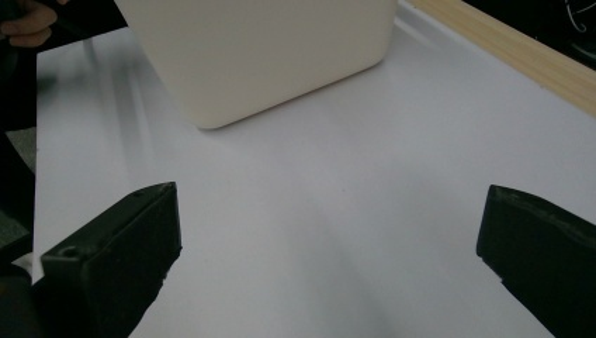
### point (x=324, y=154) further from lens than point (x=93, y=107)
No

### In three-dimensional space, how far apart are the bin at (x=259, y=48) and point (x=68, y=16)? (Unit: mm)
349 mm

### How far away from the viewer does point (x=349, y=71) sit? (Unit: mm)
334 mm

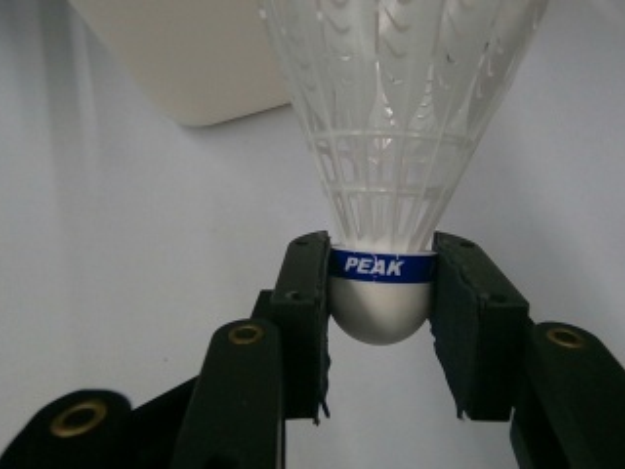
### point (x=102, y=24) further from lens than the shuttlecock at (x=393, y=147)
Yes

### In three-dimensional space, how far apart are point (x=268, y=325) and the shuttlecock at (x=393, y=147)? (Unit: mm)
38 mm

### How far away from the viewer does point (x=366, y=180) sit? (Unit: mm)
82 mm

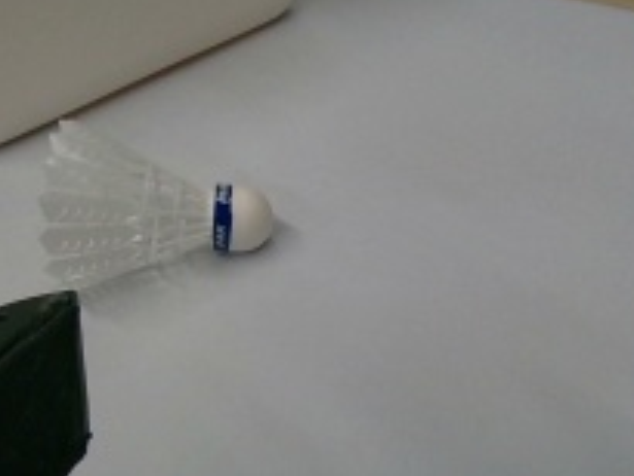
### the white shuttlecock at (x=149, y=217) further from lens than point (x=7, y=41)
No

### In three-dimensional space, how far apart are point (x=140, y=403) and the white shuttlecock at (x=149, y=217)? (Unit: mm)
67 mm

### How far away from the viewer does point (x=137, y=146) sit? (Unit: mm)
344 mm

